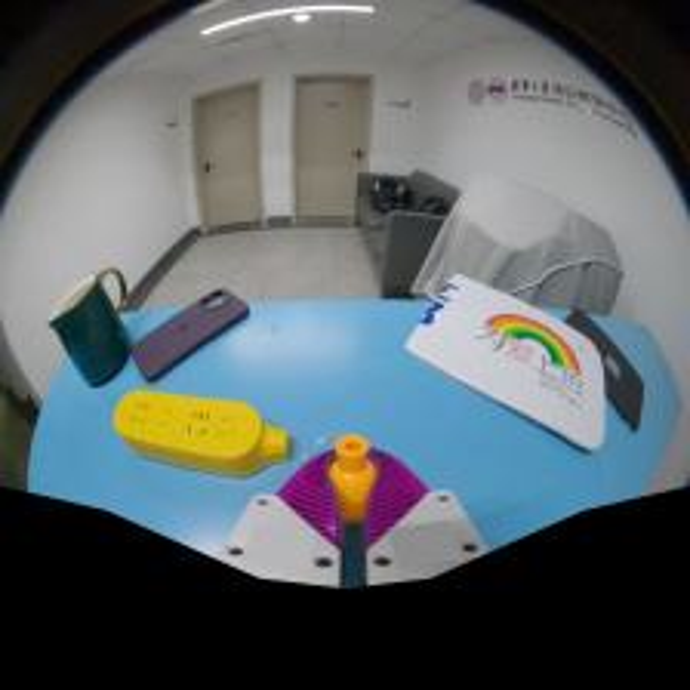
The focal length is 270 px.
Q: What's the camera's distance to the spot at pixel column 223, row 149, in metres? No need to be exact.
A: 2.4 m
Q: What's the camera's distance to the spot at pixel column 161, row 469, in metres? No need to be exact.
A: 0.2 m
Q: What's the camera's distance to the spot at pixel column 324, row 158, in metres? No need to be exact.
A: 2.7 m
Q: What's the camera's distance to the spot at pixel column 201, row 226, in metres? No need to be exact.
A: 2.9 m
